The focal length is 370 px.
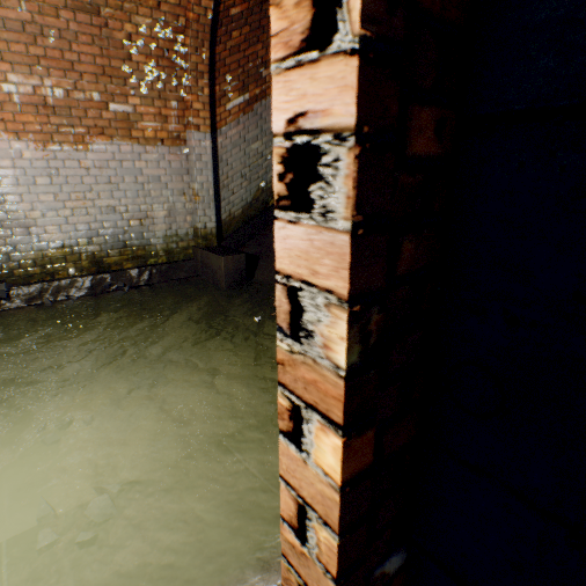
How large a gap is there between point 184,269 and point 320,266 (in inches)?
202

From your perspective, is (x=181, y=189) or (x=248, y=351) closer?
(x=248, y=351)

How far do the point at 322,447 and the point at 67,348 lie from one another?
4.13 m

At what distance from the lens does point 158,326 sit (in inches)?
178

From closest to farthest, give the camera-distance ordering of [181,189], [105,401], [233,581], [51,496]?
1. [233,581]
2. [51,496]
3. [105,401]
4. [181,189]

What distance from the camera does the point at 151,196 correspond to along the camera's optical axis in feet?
16.3

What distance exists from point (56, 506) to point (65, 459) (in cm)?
43

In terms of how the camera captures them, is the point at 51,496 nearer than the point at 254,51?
Yes

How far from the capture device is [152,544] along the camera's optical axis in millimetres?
1887

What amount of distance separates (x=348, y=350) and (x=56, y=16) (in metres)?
5.01

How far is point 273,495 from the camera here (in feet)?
6.98

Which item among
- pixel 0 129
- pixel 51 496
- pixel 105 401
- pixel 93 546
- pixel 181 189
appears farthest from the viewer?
pixel 181 189

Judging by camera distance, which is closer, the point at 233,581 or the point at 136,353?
the point at 233,581

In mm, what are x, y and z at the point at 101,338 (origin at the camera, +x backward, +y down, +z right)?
(-4173, 508, -2144)

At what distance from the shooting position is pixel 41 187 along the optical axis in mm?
4214

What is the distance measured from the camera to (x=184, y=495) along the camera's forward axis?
2209 millimetres

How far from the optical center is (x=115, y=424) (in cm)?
305

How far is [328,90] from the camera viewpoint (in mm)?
480

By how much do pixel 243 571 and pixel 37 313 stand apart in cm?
393

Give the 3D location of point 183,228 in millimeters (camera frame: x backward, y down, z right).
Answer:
(-5360, -934, -1583)

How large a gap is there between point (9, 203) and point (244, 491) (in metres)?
4.03

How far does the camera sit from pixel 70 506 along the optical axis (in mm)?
2312

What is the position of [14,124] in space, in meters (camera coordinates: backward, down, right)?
(-3.92, -1.79, -2.95)
